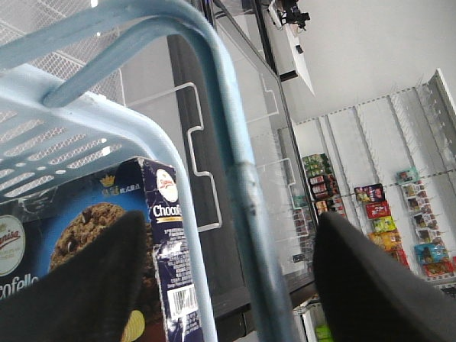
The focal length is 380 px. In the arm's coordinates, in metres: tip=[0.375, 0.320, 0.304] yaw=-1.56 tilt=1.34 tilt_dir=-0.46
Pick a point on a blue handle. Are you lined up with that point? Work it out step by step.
Blue handle: at (177, 17)
Spot straight below the gripper: (52, 276)
Offset right in the picture ≈ -0.044 m (measured parallel to the ground, though from here the point appears right of the landing spot)
Offset up in the picture ≈ 0.058 m
Picture right, in the arm's axes = (cos(yaw), sin(yaw)) = (cos(-1.56), sin(-1.56)) = (0.011, -1.000)
Picture up, in the arm's axes = (-sin(yaw), cos(yaw)) = (1.000, 0.011)
Move = offset right · picture right + offset up · picture up = -0.044 · (0.011, -1.000) + 0.058 · (1.000, 0.011) = (0.058, 0.045) m
New position = tip + move = (0.375, 0.320) + (0.058, 0.045) = (0.433, 0.365) m
Distance to move = √(0.058² + 0.045²) = 0.073 m
Lined up (within 0.02 m)? 0.073 ≥ 0.02, so no
